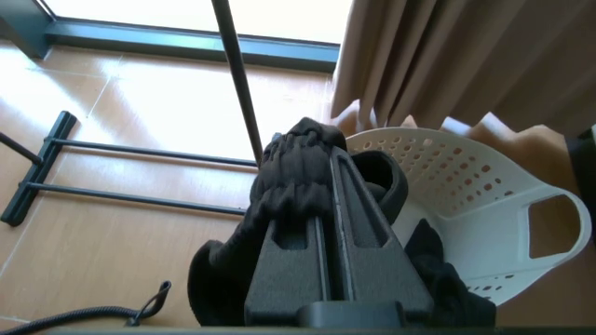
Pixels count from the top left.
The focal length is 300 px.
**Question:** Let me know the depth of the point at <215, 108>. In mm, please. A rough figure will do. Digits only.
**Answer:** 1152

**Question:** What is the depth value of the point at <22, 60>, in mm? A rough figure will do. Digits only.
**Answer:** 1255

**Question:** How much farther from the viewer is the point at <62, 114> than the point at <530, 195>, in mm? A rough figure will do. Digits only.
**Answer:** 460

